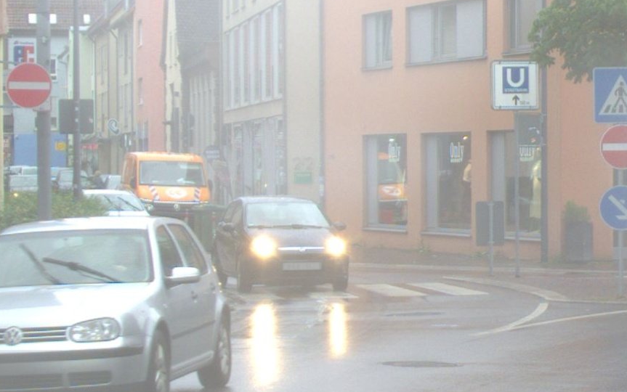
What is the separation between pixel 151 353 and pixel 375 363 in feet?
18.2

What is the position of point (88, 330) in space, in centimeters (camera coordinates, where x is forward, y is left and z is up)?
(1740, 157, -93)

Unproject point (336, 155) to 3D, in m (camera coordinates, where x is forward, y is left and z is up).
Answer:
(66.94, -0.60, 1.08)

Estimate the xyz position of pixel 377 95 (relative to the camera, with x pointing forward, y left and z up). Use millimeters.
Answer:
(60411, -1552, 2416)

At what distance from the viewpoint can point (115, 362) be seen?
1734 centimetres

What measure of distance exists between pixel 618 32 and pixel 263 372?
1753 centimetres

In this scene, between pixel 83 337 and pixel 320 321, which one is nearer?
pixel 83 337

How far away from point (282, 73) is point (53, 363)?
56976 mm

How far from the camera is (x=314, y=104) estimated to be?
66.9 meters

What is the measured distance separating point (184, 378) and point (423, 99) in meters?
39.8

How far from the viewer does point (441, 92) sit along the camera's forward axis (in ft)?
185

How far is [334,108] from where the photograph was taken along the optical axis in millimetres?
66932

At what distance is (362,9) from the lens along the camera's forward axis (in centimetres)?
6151

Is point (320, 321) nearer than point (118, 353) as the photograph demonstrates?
No

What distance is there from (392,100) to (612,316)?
26.6m

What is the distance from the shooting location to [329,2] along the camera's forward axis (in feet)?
219

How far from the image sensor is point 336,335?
124 ft

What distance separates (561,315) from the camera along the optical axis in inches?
1200

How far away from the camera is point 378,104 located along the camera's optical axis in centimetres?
6038

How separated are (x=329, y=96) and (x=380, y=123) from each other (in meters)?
6.84
